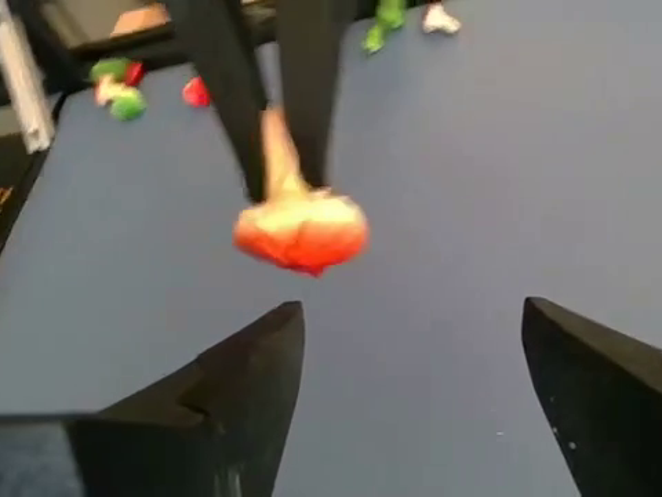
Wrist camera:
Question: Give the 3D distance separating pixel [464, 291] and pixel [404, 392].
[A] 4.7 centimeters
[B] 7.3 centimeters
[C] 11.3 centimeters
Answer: B

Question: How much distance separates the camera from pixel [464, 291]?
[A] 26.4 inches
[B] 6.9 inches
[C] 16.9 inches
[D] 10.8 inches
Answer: D

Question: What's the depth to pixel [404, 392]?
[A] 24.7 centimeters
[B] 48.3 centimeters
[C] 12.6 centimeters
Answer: A

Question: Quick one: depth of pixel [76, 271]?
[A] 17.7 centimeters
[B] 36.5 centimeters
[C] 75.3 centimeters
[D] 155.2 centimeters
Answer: B

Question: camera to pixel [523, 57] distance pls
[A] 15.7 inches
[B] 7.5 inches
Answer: A

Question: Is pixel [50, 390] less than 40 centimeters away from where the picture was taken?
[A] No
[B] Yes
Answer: B

